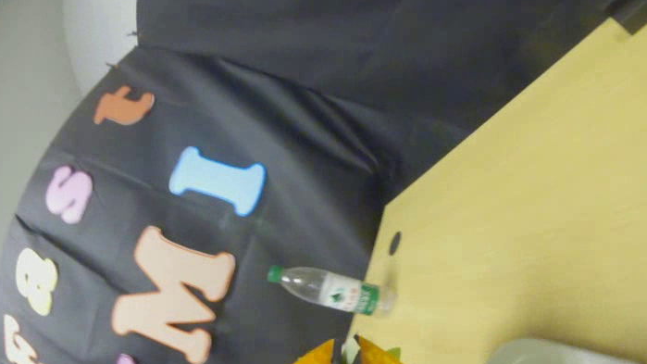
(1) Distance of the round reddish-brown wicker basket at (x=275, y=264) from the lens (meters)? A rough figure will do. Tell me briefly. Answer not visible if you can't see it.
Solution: not visible
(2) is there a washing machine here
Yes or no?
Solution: no
(3) Point to a wooden table, then give the depth in meters. Answer not visible if you can't see it.
Solution: (x=585, y=194), 0.18 m
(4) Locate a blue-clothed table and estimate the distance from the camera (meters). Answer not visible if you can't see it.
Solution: not visible
